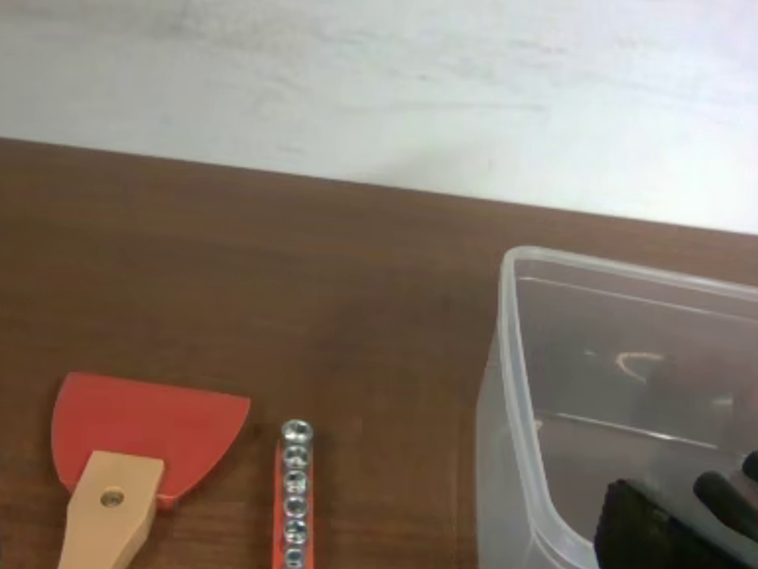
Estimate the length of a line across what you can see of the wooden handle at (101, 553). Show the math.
Actual span ~ 2.6 cm
Edge pixels: (64, 542), (128, 561)
Apparent span = sqrt((128 - 64)**2 + (561 - 542)**2) = 67 px
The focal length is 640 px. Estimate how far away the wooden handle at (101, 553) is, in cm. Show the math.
Distance = focal length * actual span / apparent span = 640 * 2.6 / 67 = 24.8 cm
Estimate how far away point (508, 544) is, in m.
0.234
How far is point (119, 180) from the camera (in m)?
0.572
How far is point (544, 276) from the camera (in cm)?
32.4
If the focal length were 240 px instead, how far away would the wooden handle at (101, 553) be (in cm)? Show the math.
Distance = focal length * actual span / apparent span = 240 * 2.6 / 67 = 9.3 cm
